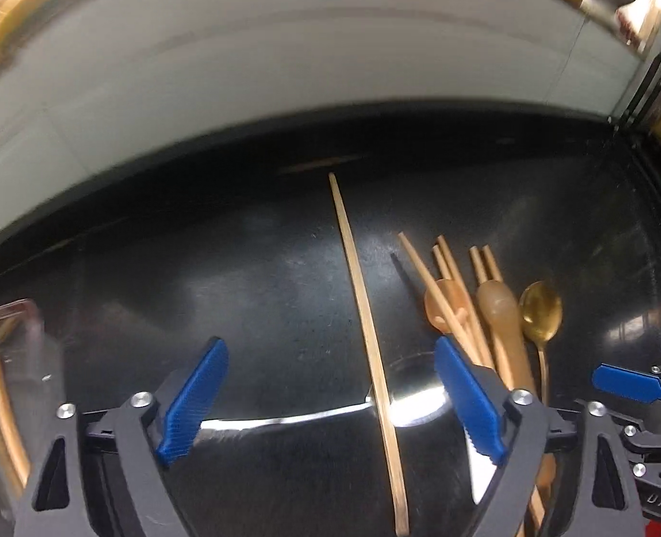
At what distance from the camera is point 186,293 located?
17.5 centimetres

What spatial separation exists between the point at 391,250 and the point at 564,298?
149mm

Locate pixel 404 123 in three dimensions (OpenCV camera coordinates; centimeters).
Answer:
(5.9, -11.6, 21.1)

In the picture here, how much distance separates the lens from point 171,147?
0.590 feet

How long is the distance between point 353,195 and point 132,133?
170 mm

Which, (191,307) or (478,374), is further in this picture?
(191,307)

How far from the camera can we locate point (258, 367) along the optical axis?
158mm

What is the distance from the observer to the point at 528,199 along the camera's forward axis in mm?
217

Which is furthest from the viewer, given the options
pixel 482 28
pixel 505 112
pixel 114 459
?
pixel 505 112

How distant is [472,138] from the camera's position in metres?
0.240

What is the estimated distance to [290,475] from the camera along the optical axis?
0.433 feet

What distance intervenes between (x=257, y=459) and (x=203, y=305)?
0.325 ft

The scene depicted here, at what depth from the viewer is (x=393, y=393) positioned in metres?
0.153

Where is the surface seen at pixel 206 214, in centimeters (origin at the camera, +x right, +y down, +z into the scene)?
(-9.1, -4.0, 20.1)

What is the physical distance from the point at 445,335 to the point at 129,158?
0.236 metres

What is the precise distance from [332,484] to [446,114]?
0.278 meters

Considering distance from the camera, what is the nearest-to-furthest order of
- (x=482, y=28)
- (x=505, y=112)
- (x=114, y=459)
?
1. (x=114, y=459)
2. (x=482, y=28)
3. (x=505, y=112)

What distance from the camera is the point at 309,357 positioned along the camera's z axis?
0.530ft

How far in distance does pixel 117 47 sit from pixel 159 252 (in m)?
0.146

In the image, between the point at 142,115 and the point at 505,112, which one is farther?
the point at 505,112

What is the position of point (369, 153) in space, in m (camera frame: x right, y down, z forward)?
(0.032, -0.094, 0.228)

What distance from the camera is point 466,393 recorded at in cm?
8.5
